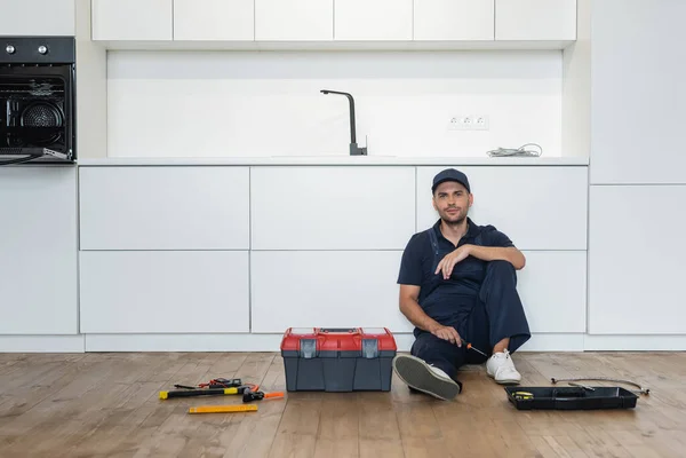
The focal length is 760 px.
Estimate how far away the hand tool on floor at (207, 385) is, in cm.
285.7
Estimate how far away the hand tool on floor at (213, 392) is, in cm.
274.8
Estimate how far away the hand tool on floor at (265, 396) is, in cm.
269.9
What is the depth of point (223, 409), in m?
2.518
